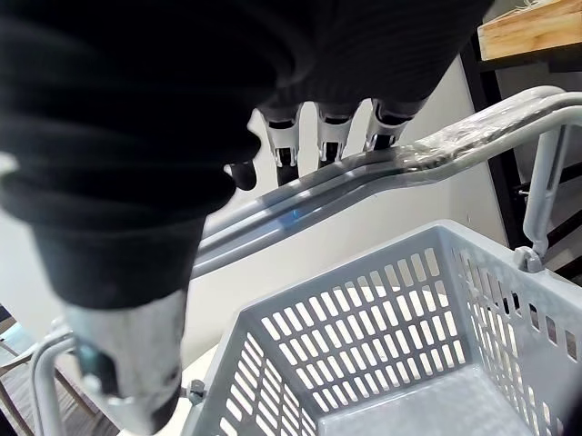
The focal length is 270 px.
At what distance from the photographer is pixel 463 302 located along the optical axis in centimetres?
29.4

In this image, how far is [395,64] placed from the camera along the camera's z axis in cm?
7.2

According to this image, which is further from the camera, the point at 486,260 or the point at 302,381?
the point at 302,381

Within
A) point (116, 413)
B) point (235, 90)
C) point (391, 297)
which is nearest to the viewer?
point (235, 90)

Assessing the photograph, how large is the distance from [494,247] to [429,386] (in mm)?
214

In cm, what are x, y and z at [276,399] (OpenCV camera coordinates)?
(-0.9, 20.6, 33.4)

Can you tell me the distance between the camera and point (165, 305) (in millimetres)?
70

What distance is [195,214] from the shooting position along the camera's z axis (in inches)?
2.47

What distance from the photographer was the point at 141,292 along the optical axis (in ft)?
0.213

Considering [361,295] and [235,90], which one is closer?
[235,90]

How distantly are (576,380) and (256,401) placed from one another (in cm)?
27.7

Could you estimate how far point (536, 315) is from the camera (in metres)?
0.188

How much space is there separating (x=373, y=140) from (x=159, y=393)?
5.55 inches

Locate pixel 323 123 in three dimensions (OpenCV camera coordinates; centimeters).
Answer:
(2.0, -5.6, 14.5)

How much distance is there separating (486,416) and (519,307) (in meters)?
0.180

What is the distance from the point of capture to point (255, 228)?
0.468ft

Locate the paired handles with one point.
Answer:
(427,150)

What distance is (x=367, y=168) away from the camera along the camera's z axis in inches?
5.73
